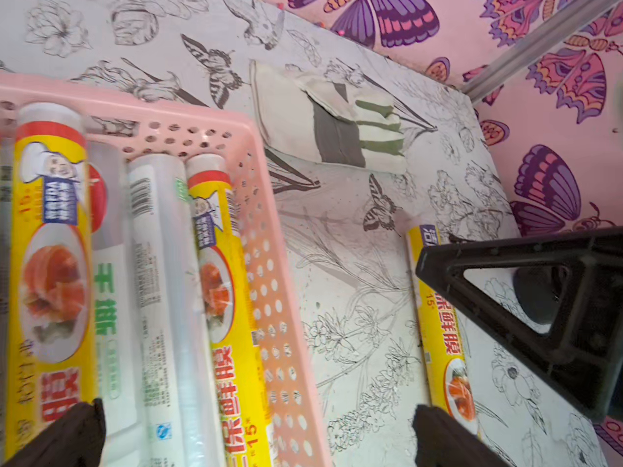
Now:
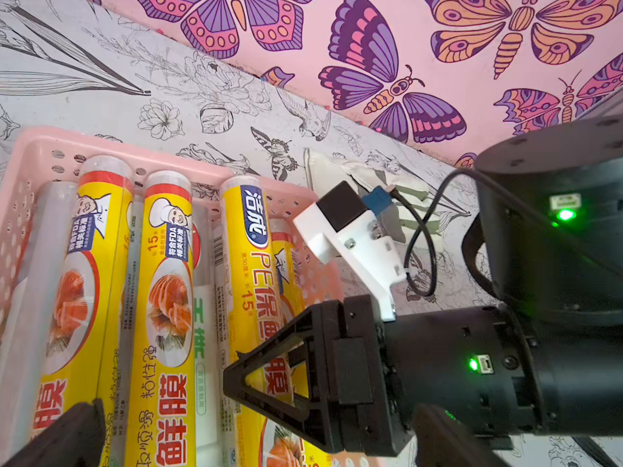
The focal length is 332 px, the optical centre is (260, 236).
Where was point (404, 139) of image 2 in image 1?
[370, 43]
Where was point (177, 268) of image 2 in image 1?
[60, 235]
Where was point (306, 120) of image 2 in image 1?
[252, 23]
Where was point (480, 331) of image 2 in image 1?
moved
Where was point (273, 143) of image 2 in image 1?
[211, 55]
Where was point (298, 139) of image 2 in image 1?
[243, 48]
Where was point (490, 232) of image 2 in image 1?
moved
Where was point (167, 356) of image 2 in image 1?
[48, 350]
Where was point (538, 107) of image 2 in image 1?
out of view
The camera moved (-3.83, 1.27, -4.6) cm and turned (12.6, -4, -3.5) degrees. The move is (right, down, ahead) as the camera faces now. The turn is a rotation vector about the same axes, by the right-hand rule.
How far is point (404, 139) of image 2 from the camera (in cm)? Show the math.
In image 1: (370, 43)
Lens distortion: small, but non-square pixels can throw off triangulation
Depth by eye: about 69.6 cm
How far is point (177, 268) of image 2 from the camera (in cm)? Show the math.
In image 1: (60, 235)
Lens distortion: small
With the camera's turn undone = (60, 235) rotated by (-12.6, 4, 3.5) degrees = (85, 296)
Parallax in x = 85 - 177 = -92 px
Pixels from centre = 85 - 260 = -175 px
Depth = (focal length * move right - pixels from centre * move ahead) / parallax = (332 * (-3.83) - (-175) * (-4.6)) / (-92) = (-1271.56 - 805) / (-92) = -2076.56 / (-92) = 22.6 cm
